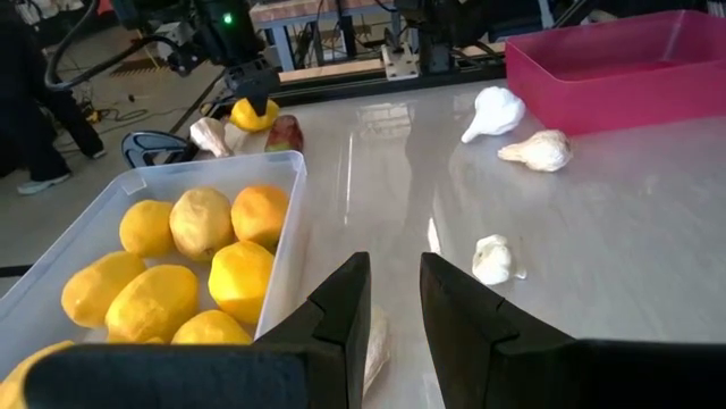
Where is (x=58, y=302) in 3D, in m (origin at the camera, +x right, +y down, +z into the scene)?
(-0.240, 0.074, 0.284)

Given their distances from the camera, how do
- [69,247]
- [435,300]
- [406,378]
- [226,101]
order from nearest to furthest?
[435,300], [406,378], [69,247], [226,101]

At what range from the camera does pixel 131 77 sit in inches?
155.55

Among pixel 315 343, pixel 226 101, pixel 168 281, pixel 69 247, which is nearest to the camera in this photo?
pixel 315 343

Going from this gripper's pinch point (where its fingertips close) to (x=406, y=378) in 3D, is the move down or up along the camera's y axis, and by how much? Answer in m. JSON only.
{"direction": "down", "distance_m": 0.088}

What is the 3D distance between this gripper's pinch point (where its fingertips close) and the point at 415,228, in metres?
0.230

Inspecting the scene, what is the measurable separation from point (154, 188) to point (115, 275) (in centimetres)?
11.2

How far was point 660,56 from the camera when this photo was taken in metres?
0.521

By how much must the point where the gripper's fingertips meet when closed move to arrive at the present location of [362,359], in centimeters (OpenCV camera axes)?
(-1.1, 1.2, -3.5)

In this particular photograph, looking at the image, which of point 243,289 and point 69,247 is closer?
point 243,289

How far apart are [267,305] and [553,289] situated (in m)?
0.201

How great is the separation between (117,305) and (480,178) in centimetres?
33.0

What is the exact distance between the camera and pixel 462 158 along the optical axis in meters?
0.413

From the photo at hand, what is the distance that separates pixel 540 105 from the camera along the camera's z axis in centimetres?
43.1

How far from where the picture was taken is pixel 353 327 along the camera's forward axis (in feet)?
0.207

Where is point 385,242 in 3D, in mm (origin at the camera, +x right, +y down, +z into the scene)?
(17, 31, 327)

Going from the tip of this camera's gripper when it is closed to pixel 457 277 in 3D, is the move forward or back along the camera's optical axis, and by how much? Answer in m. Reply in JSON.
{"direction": "back", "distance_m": 0.023}

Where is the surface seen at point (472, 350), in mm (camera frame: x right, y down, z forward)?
(19, 26, 66)

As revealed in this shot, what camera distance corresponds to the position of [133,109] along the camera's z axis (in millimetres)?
3222

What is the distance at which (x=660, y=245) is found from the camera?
28.2cm

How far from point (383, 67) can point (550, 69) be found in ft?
0.868

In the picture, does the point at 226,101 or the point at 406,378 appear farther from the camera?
the point at 226,101

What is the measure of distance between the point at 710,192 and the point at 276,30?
1.578 m

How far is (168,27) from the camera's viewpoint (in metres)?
0.390

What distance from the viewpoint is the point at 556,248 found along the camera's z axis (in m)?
0.296

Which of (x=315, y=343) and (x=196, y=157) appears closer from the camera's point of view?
(x=315, y=343)

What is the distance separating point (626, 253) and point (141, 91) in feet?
13.852
